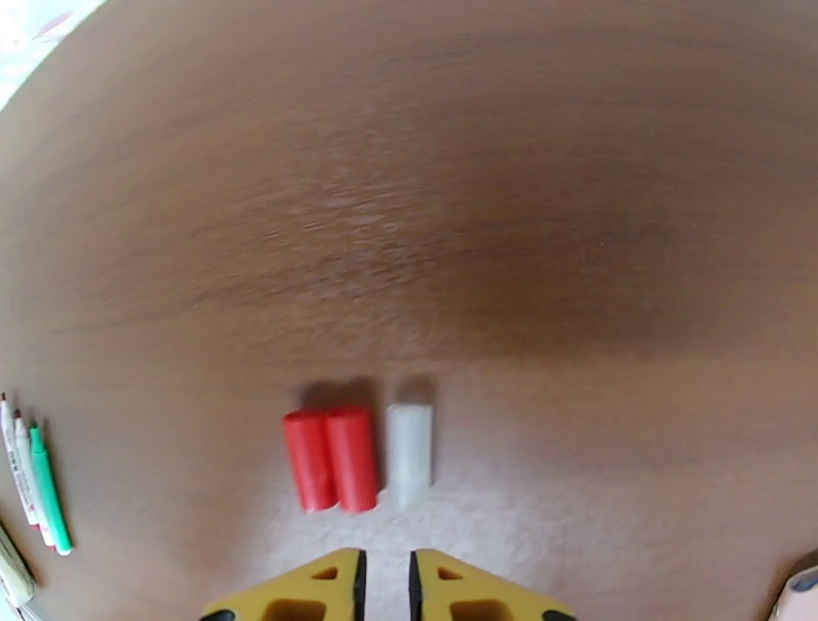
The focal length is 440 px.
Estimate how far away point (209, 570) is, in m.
0.200
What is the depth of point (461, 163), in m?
0.141
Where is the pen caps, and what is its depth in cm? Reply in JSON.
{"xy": [359, 460], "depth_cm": 15.0}
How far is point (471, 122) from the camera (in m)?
0.138
